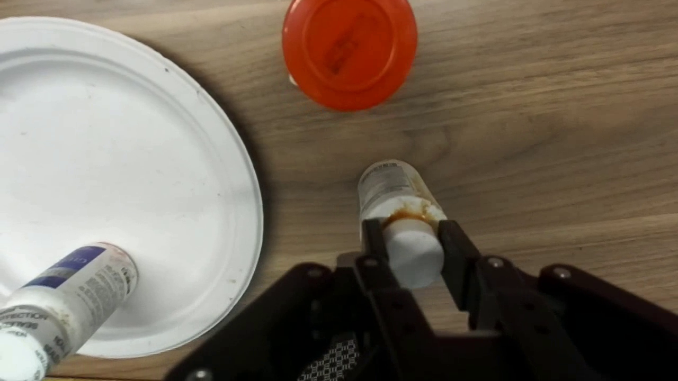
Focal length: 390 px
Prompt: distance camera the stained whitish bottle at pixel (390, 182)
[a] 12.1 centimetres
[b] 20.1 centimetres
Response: b

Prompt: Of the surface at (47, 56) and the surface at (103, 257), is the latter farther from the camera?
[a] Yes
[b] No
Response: a

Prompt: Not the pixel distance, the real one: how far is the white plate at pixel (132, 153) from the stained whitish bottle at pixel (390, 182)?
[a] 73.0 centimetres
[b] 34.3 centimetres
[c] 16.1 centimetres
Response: c

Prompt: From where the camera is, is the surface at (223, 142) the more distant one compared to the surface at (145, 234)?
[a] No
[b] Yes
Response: a

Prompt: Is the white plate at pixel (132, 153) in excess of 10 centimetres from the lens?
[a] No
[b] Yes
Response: b

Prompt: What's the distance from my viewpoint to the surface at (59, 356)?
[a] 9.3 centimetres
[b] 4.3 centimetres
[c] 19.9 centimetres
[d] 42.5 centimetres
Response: c

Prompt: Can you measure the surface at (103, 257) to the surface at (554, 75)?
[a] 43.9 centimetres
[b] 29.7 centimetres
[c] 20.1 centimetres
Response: b

